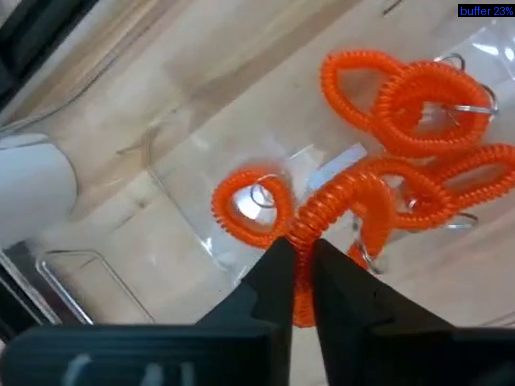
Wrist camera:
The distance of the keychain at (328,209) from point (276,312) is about 2.1 inches.
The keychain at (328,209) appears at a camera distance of 4.3 inches.
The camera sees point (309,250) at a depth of 4.0 inches.
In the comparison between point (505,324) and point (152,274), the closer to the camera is point (505,324).
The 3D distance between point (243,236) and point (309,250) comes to 4.9 inches.
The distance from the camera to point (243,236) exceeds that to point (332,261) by 5.4 inches.
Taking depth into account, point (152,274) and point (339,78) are 7.5 inches apart.
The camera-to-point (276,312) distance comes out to 2.4 inches.
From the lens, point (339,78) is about 7.3 inches away.
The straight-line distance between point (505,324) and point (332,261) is 7.3 inches.
